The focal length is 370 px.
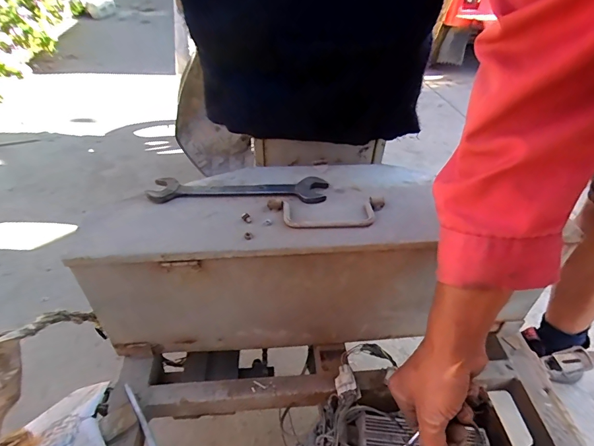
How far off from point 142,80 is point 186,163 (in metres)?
0.346

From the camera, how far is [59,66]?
111.0cm

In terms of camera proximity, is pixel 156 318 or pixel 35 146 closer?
pixel 156 318

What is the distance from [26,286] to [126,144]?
506 millimetres

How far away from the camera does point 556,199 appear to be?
0.963ft

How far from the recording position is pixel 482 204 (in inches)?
12.15

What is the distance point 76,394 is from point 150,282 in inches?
7.51

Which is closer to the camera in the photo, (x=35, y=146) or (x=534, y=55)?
(x=534, y=55)

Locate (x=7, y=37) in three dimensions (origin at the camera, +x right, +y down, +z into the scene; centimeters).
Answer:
(-78.4, -50.3, 99.8)

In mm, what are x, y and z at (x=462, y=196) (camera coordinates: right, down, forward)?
(142, -22, 317)

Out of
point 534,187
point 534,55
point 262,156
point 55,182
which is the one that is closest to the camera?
point 534,55

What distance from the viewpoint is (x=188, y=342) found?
47.6 cm

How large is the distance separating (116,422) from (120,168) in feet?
2.839

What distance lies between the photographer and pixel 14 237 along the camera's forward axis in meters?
0.926

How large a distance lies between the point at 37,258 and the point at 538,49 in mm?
1040

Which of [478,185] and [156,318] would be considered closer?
[478,185]

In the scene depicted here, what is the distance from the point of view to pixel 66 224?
981mm

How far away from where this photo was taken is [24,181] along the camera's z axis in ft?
3.308

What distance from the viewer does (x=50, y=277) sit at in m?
0.870

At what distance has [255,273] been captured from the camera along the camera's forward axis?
16.10 inches

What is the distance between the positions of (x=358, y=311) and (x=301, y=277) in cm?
10.0

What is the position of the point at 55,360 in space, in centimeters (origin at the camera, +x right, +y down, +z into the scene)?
(-47.2, 26.8, 71.8)

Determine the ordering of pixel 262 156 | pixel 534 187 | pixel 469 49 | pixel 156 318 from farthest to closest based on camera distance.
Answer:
pixel 469 49, pixel 262 156, pixel 156 318, pixel 534 187
